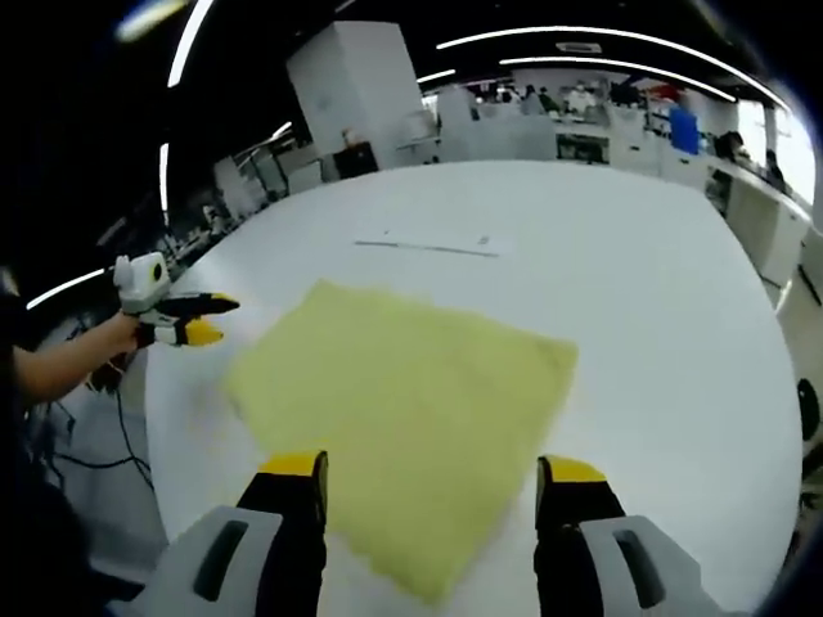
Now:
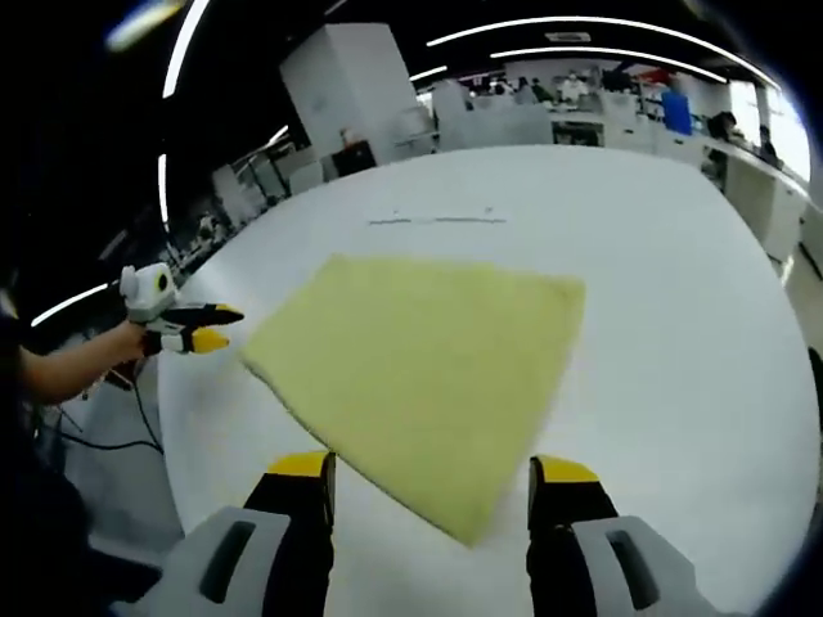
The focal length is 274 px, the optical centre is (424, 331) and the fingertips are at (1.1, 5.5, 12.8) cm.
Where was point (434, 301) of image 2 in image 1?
[416, 352]
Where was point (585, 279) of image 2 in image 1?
[578, 339]
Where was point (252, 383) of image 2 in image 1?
[236, 415]
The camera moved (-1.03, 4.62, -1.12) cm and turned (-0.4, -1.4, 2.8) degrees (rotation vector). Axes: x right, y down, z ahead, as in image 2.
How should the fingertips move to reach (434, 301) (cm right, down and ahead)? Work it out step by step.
In image 1: (416, 352)
Lens distortion: small
Corrected for the turn = (416, 352) rotated by (0.4, 1.4, -2.8) degrees = (424, 350)
Shift in y = 350 - 301 = 49 px
Pixels from centre = 350 - 331 = 19 px
Depth = (focal length · move down - pixels from centre · move ahead) / shift = (274 · 4.62 - 19 · (-1.12)) / 49 = (1265.88 - (-21.28)) / 49 = 1287.16 / 49 = 26.3 cm
Right of the camera = (x - centre x) · depth / focal length = (434 - 424) · 26.3 / 274 = 1.0 cm
Down from the camera = (y - centre y) · depth / focal length = (301 - 331) · 26.3 / 274 = -2.9 cm
From the fingertips = (right, down, depth) - fingertips = (1.0, -2.9, 26.3) - (1.1, 5.5, 12.8) = (-0.1, -8.4, 13.5) cm
Is that point where the fingertips would close? no
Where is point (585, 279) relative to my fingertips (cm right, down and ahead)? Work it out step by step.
In image 1: (578, 339)
Lens distortion: too large to triangulate
Depth by eye ≈ 22.2 cm
Right of the camera ≈ 15.1 cm
Down from the camera ≈ -4.8 cm
From the fingertips = (right, down, depth) - fingertips = (15.1, -4.8, 22.2) - (1.1, 5.5, 12.8) = (14.0, -10.3, 9.4) cm
Is that point where the fingertips would close? no
